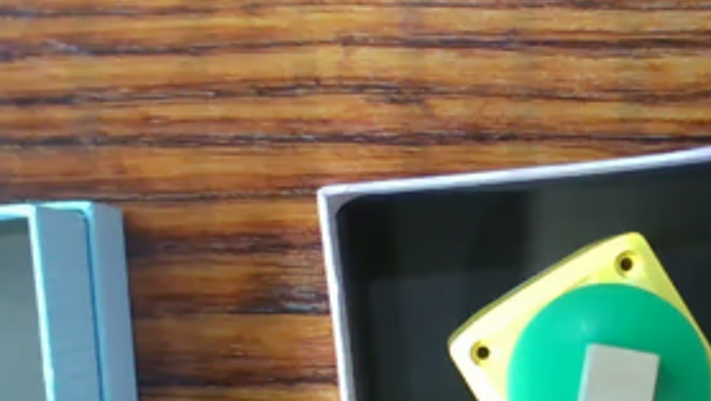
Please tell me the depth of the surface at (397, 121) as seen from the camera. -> 422 millimeters.
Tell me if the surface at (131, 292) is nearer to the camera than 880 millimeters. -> Yes.
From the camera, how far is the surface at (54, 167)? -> 438 millimeters.
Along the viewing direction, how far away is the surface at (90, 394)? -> 383 millimeters.
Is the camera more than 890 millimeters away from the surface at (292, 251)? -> No.
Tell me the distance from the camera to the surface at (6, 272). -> 430 millimeters.
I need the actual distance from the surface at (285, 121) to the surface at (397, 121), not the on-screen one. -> 40 millimeters.
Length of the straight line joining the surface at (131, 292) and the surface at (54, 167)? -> 52 millimeters.
